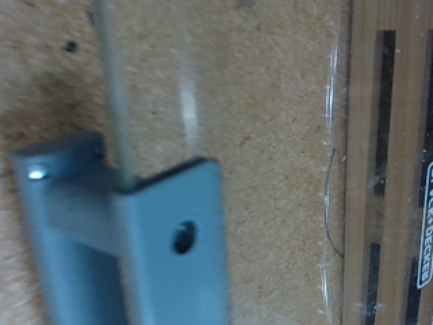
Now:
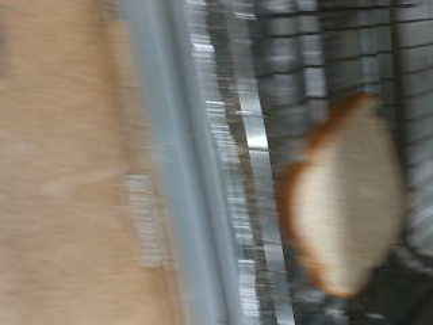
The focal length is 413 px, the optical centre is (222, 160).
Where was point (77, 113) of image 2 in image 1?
[306, 66]
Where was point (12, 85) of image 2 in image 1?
[250, 19]
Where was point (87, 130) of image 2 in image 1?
[312, 92]
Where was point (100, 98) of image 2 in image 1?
[329, 45]
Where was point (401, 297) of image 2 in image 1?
out of view
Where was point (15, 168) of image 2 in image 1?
[242, 146]
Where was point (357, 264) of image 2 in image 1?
out of view
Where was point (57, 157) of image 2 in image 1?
[282, 130]
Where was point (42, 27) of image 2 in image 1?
out of view
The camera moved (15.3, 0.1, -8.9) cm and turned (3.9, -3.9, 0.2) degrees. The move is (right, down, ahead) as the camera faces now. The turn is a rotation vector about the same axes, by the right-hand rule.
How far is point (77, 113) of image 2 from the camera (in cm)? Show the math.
Same point in image 1: (306, 66)
Lens distortion: small
Without the rotation = (306, 66) rotated by (-3.9, 3.9, -0.2) degrees = (334, 94)
Shift in x = 334 - 77 = 257 px
Pixels from centre = 334 - 222 = 112 px
Depth = (focal length * move right - pixels from centre * move ahead) / shift = (413 * 15.3 - 112 * (-8.9)) / 257 = (6318.9 - (-996.8)) / 257 = 7315.7 / 257 = 28.5 cm
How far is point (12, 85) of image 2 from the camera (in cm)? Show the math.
Same point in image 1: (250, 19)
Lens distortion: small
Without the rotation = (250, 19) rotated by (-3.9, 3.9, -0.2) degrees = (277, 49)
Shift in x = 277 - 12 = 265 px
Pixels from centre = 277 - 222 = 55 px
Depth = (focal length * move right - pixels from centre * move ahead) / shift = (413 * 15.3 - 55 * (-8.9)) / 265 = (6318.9 - (-489.5)) / 265 = 6808.4 / 265 = 25.7 cm
